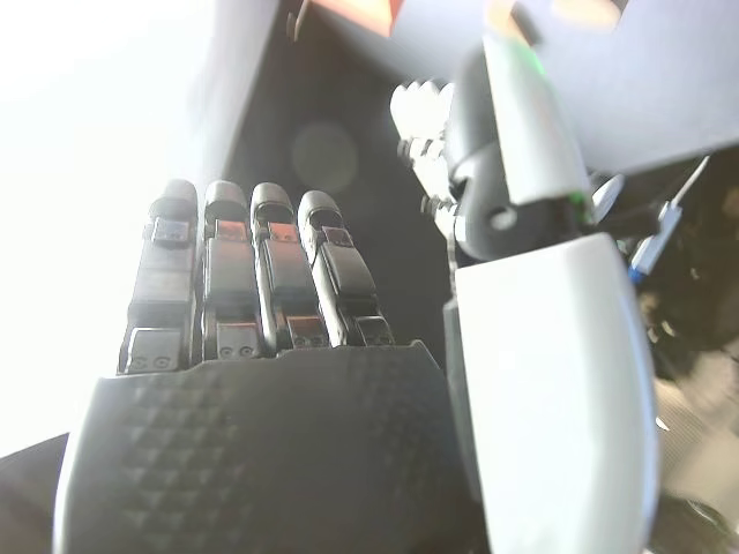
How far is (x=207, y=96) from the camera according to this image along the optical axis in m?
0.46

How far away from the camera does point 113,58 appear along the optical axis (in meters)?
0.35

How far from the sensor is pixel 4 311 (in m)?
0.34

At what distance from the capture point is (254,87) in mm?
523

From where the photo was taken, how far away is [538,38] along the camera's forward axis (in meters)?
0.36

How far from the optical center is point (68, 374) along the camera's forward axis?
1.313 feet

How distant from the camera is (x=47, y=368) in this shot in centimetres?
38.1

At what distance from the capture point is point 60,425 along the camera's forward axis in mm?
403
